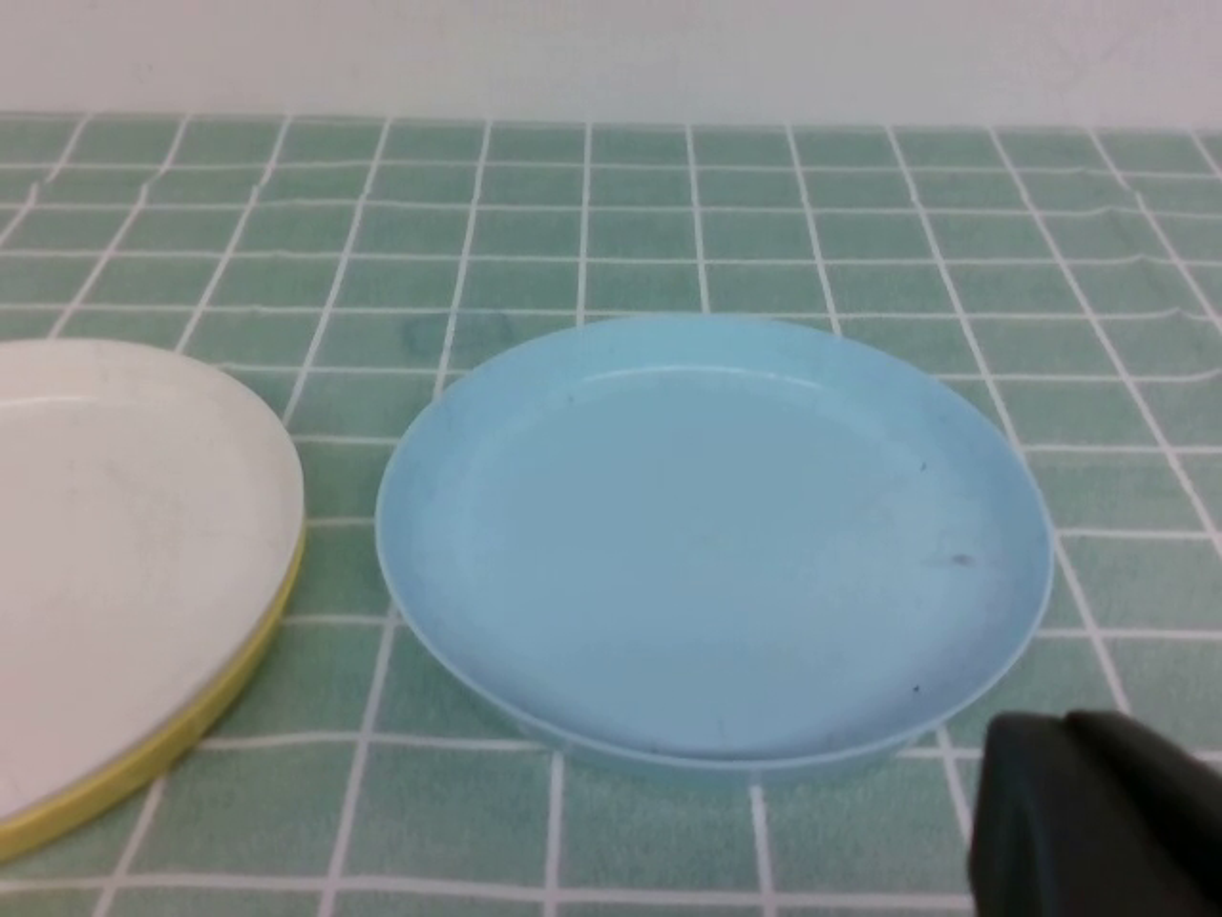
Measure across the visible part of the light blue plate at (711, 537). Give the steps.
Physical size ≈ 18.6 cm
Edge pixels: (379, 498), (1049, 590)
Size in pixels = √((1049 - 379)² + (590 - 498)²) = 676 px
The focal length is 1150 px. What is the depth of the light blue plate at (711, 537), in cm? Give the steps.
Distance from the camera = focal length × physical size / size in pixels = 1150 × 18.6 / 676 = 31.6 cm
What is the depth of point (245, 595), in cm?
31.9
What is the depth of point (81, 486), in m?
0.35
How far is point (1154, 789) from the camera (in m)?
0.10
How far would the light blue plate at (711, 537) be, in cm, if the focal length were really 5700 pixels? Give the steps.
Distance from the camera = focal length × physical size / size in pixels = 5700 × 18.6 / 676 = 156.8 cm
